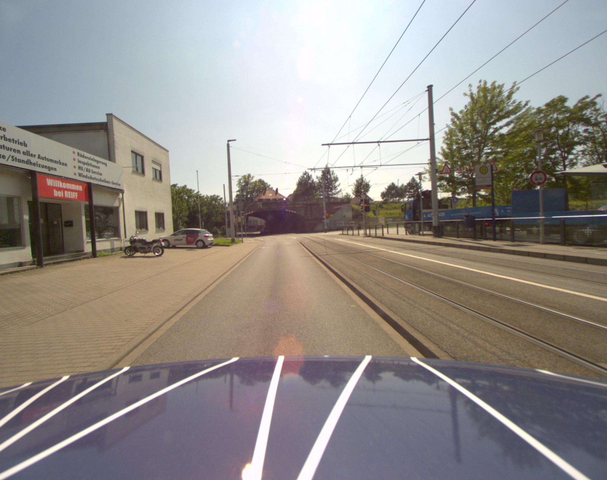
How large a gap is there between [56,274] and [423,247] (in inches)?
633

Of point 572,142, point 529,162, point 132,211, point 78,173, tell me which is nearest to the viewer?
point 78,173

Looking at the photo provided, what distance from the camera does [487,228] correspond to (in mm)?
15247

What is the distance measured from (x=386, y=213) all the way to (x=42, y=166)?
59.6 metres

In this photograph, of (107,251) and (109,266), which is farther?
(107,251)

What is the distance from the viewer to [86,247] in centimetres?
1250

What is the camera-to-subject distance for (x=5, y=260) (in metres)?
8.56

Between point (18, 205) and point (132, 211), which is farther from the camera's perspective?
point (132, 211)

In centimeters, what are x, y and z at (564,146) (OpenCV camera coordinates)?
(3120, -1137, 3338)

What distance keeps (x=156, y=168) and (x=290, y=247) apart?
1312cm

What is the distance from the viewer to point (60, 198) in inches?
414

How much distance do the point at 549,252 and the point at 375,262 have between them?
524 cm

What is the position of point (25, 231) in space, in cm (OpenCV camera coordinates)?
(-1108, -34, 930)

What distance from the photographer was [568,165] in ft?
120

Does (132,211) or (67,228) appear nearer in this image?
(67,228)

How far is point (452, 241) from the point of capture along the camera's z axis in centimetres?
1425

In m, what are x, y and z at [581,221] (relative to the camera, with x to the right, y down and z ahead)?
(10.36, -0.73, 10.64)

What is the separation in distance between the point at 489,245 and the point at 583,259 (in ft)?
13.4

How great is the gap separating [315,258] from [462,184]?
52.2 feet

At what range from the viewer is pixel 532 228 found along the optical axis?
13228 millimetres

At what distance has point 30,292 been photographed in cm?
660

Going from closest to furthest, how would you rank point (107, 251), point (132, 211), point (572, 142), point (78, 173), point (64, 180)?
point (64, 180)
point (78, 173)
point (107, 251)
point (132, 211)
point (572, 142)

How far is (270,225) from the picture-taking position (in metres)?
70.5
